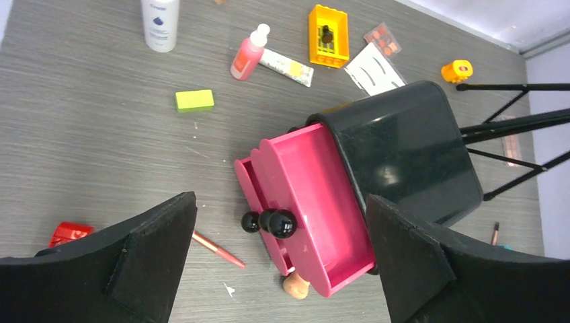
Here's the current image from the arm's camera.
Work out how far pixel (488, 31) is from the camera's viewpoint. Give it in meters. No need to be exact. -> 0.77 meters
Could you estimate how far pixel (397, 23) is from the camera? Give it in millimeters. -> 634 millimeters
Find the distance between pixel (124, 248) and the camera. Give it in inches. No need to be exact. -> 3 inches
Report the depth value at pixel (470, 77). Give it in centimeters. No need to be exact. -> 70 centimeters
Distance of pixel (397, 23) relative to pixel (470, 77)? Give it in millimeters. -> 239 millimeters
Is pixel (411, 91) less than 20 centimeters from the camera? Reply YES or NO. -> NO
